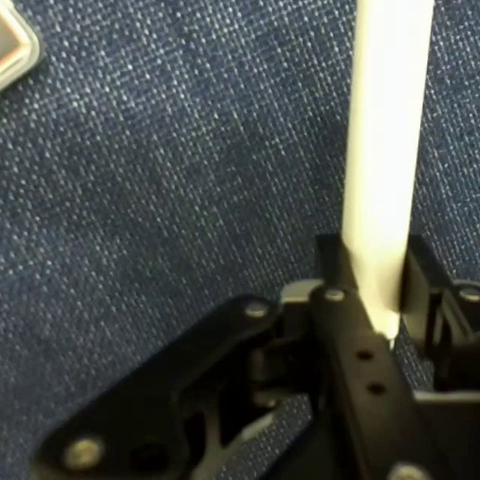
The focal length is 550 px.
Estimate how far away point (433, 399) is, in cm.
9.6
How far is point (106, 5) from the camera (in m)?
0.206
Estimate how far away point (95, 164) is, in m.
0.220
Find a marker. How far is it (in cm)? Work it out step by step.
Location: (391, 112)
Endpoints: (346, 140), (418, 148)
Size in the image = sqrt((418 - 346)^2 + (148 - 140)^2) = 72 px
Actual size: about 1.9 cm
Distance from the camera = focal length * actual size / size in the image = 550 * 1.9 / 72 = 14.5 cm
